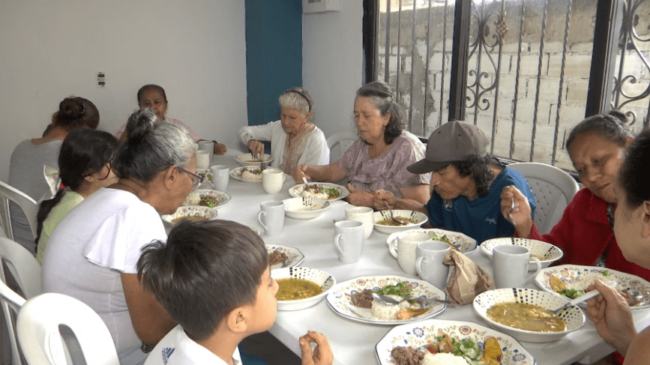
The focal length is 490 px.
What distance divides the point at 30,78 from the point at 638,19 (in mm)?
3978

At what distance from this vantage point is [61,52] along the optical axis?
3.81 m

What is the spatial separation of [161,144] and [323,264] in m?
0.62

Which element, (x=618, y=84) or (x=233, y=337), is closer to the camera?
(x=233, y=337)

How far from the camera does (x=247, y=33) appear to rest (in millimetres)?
4605

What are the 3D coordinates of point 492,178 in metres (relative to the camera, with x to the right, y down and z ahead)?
(0.66, -0.01, 1.95)

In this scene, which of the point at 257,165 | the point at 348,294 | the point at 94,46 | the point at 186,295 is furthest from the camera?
the point at 94,46

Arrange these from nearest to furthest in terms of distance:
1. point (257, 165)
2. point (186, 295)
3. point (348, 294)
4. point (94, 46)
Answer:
point (186, 295) → point (348, 294) → point (257, 165) → point (94, 46)

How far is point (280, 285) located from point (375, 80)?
288cm

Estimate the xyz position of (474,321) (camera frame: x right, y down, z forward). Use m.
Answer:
(0.36, 0.34, 1.20)

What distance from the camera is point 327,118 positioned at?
14.4 feet

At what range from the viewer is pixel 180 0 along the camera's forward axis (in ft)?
13.9

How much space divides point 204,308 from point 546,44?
2678mm

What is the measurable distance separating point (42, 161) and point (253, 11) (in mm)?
2476

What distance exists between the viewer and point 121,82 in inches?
161

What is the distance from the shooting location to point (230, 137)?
4762mm

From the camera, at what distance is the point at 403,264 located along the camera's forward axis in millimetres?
1483

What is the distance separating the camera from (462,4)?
3.17 m

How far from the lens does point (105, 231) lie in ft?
4.23

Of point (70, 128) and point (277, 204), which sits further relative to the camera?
point (70, 128)

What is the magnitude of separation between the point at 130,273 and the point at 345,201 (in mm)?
1253

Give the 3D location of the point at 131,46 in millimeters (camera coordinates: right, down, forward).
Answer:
(-1601, -1129, 4094)

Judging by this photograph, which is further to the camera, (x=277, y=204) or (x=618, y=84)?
(x=618, y=84)
